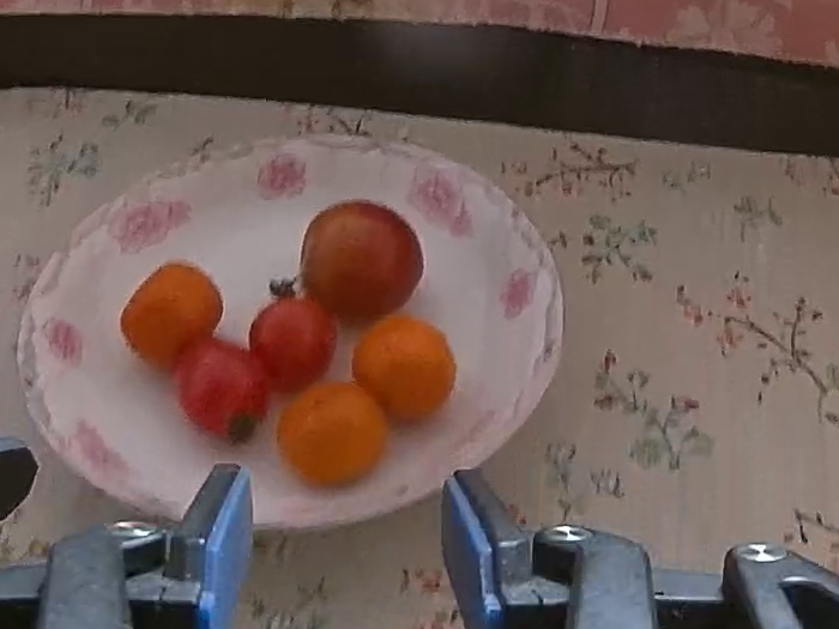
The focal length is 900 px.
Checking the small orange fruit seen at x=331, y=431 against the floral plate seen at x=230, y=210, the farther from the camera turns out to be the floral plate.
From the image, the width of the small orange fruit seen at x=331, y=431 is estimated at 31 mm.
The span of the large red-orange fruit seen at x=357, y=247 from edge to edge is 41 mm.
